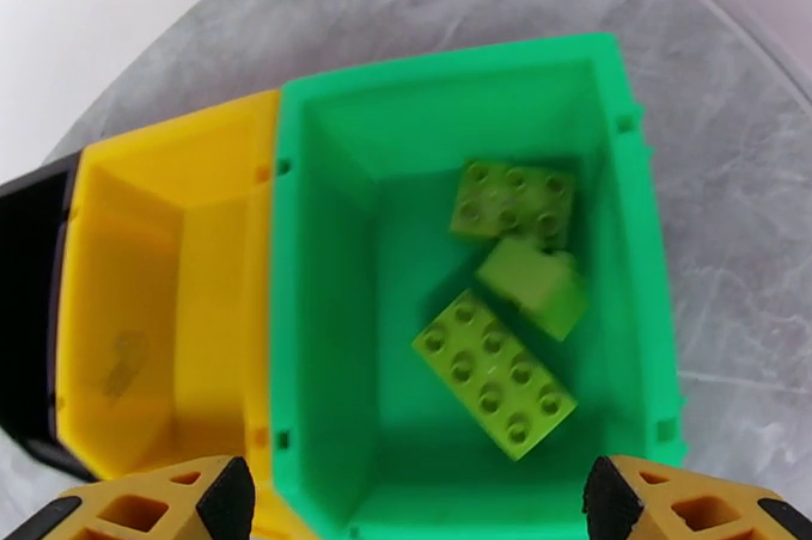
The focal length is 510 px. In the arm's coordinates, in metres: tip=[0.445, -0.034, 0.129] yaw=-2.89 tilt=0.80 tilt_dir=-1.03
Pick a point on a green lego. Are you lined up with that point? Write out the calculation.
Green lego: at (543, 282)
Where the gripper would land if lowered straight down: (493, 434)
Gap right in the image ~ 0.021 m
Gap up in the image ~ 0.055 m
Image right, in the arm's axes = (cos(yaw), sin(yaw)) = (cos(-2.89), sin(-2.89)) = (-0.969, -0.249)
Image up, in the arm's axes = (-sin(yaw), cos(yaw)) = (0.249, -0.969)
Move = gap right * image right + gap up * image up = 0.021 * (-0.969, -0.249) + 0.055 * (0.249, -0.969) = (-0.007, -0.059) m
Goal = tip + move = (0.445, -0.034) + (-0.007, -0.059) = (0.438, -0.093) m
Distance to move = sqrt((-0.007)**2 + (-0.059)**2) = 0.059 m
Lined up (within 0.02 m)? 0.059 >= 0.02, so no
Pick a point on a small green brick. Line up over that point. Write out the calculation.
Small green brick: at (502, 385)
Where the gripper would land if lowered straight down: (493, 434)
Gap right in the image ~ 0.004 m
Gap up in the image ~ 0.019 m
Image right, in the arm's axes = (cos(yaw), sin(yaw)) = (cos(-2.89), sin(-2.89)) = (-0.969, -0.249)
Image up, in the arm's axes = (-sin(yaw), cos(yaw)) = (0.249, -0.969)
Move = gap right * image right + gap up * image up = 0.004 * (-0.969, -0.249) + 0.019 * (0.249, -0.969) = (0.001, -0.019) m
Goal = tip + move = (0.445, -0.034) + (0.001, -0.019) = (0.446, -0.053) m
Distance to move = sqrt(0.001**2 + (-0.019)**2) = 0.019 m
Lined up already (within 0.02 m)? 0.019 < 0.02, so yes
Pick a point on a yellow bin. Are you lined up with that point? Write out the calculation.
Yellow bin: at (164, 287)
Where the gripper would land if lowered straight down: (493, 434)
Gap right in the image ~ -0.172 m
Gap up in the image ~ 0.065 m
Image right, in the arm's axes = (cos(yaw), sin(yaw)) = (cos(-2.89), sin(-2.89)) = (-0.969, -0.249)
Image up, in the arm's axes = (-sin(yaw), cos(yaw)) = (0.249, -0.969)
Move = gap right * image right + gap up * image up = -0.172 * (-0.969, -0.249) + 0.065 * (0.249, -0.969) = (0.183, -0.020) m
Goal = tip + move = (0.445, -0.034) + (0.183, -0.020) = (0.628, -0.054) m
Distance to move = sqrt(0.183**2 + (-0.020)**2) = 0.184 m
Lined up (within 0.02 m)? 0.184 >= 0.02, so no
